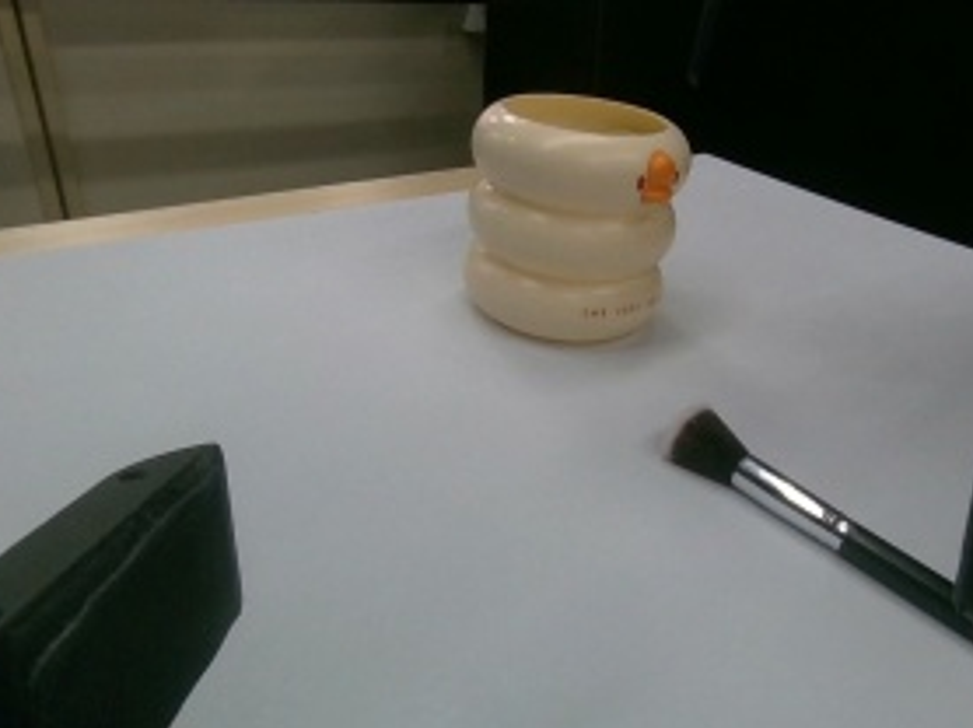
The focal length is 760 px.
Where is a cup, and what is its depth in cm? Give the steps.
Location: (579, 218)
Opposite edges: (469, 213), (672, 224)
Size in pixels = √((672 − 469)² + (224 − 213)²) = 203 px
Real size ≈ 9.4 cm
Depth = focal length × real size / size in pixels = 760 × 9.4 / 203 = 35.2 cm
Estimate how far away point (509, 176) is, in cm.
33.0
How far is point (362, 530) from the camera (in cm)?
24.6
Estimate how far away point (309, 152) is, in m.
1.632
